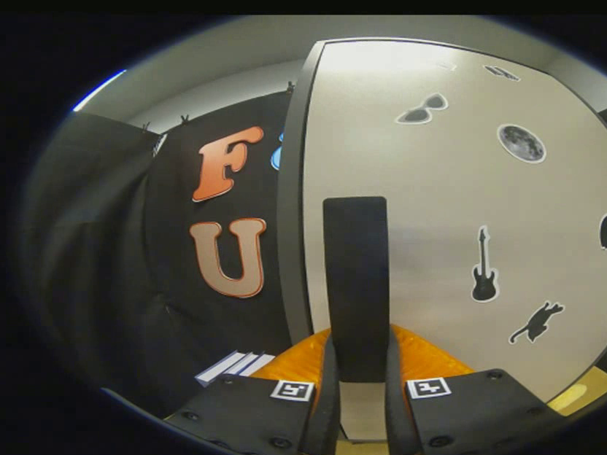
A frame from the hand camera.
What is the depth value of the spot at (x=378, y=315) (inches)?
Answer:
4.4
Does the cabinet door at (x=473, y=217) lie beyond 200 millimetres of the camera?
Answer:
No.
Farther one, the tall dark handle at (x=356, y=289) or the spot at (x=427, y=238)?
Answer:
spot at (x=427, y=238)
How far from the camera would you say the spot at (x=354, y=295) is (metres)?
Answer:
0.115
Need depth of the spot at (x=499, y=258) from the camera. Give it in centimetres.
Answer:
13.1
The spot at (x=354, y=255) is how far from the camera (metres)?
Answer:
0.114
